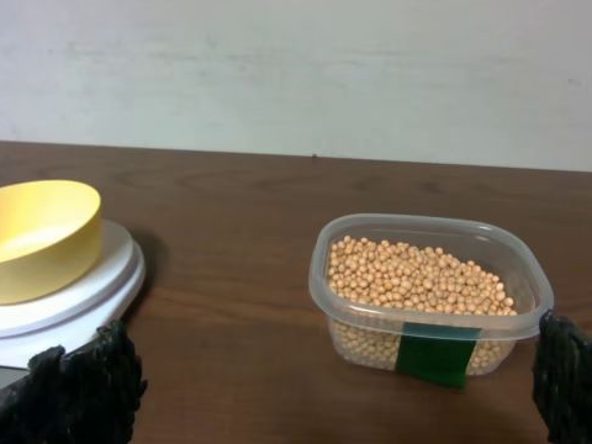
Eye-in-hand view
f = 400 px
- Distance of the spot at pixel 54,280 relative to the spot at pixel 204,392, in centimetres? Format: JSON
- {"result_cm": 13.2}
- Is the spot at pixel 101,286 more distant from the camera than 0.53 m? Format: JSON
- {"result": false}
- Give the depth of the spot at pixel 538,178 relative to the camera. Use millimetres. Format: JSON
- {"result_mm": 539}
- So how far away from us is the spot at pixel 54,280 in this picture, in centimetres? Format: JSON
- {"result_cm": 29.5}
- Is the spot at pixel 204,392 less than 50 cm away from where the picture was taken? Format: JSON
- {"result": true}
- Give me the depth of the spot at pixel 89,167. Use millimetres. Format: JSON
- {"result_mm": 605}
